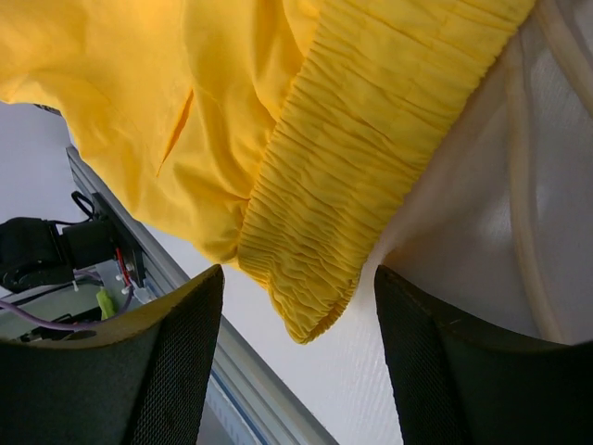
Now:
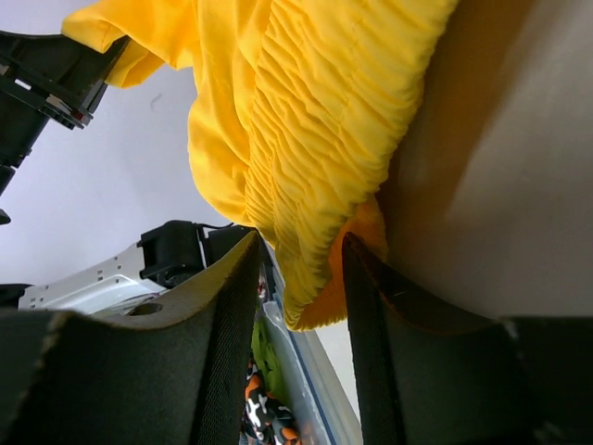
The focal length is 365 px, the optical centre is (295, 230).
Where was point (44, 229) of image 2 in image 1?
out of view
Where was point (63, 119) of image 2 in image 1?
out of view
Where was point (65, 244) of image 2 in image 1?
out of view
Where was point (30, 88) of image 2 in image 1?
out of view
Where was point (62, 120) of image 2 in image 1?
out of view
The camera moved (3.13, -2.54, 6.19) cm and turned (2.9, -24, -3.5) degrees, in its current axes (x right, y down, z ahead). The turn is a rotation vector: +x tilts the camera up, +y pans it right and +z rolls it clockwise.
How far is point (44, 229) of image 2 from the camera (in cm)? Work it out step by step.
In image 1: out of view, so can't triangulate
Depth by eye ~ 74.8 cm
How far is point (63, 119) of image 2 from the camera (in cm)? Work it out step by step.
In image 1: out of view, so can't triangulate
Depth by eye ~ 33.1 cm
